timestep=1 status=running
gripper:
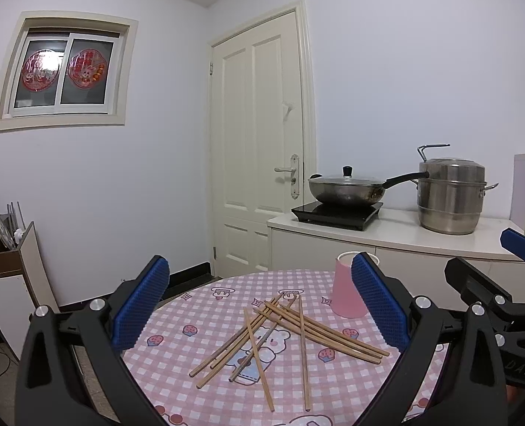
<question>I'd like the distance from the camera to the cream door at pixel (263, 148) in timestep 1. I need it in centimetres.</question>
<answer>139.6 centimeters</answer>
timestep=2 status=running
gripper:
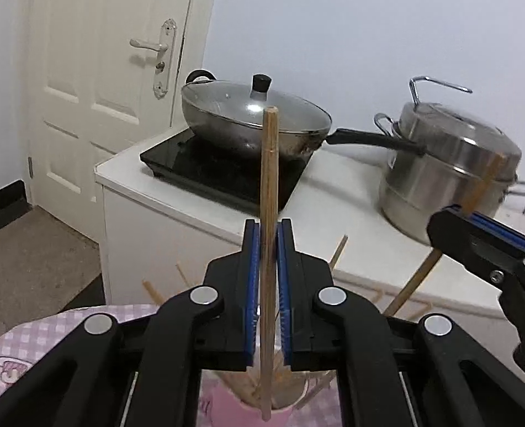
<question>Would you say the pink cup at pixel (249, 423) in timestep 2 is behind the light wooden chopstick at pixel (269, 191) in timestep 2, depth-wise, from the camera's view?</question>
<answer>yes</answer>
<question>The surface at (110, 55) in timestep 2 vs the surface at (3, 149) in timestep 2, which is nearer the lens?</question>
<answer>the surface at (110, 55) in timestep 2</answer>
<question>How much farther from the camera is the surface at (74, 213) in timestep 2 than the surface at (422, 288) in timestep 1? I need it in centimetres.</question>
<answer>92.1 centimeters</answer>
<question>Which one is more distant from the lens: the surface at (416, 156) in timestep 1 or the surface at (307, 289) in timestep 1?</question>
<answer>the surface at (416, 156) in timestep 1</answer>
